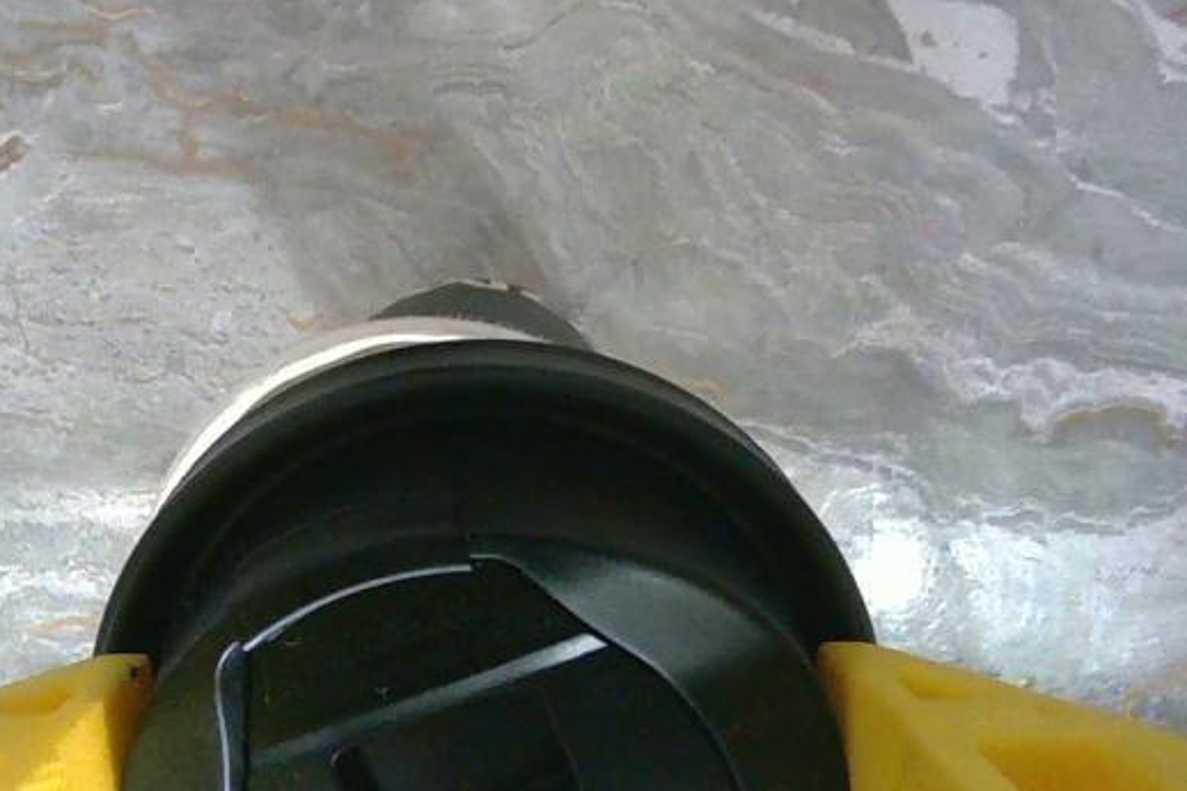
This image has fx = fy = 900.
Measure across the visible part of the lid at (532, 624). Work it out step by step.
Physical size ≈ 8.2 cm
Endpoints: (104, 624), (869, 624)
Apparent size = 869 - 104 = 765 px
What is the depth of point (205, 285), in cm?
23.2
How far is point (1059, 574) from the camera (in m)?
0.237
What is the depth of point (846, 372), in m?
0.227
